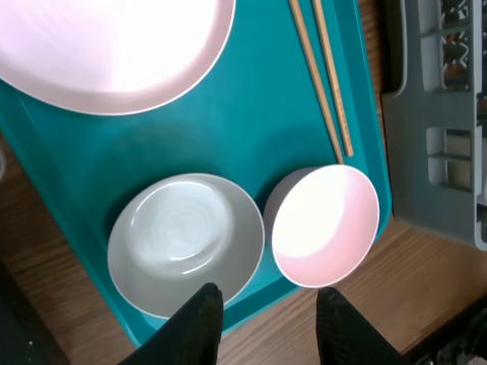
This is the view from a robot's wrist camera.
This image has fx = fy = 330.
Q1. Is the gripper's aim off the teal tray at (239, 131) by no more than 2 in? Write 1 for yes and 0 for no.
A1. 1

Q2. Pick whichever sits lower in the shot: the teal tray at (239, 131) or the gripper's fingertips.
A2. the gripper's fingertips

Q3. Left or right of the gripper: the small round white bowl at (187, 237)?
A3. left

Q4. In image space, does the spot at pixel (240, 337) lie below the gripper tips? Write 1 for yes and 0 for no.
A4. 1

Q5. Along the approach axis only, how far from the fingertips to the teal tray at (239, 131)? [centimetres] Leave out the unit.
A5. 21.8

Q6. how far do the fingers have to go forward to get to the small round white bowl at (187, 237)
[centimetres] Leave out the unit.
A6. 17.4

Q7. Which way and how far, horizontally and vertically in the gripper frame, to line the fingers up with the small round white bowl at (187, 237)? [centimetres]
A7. 7.6 left and 10.2 down

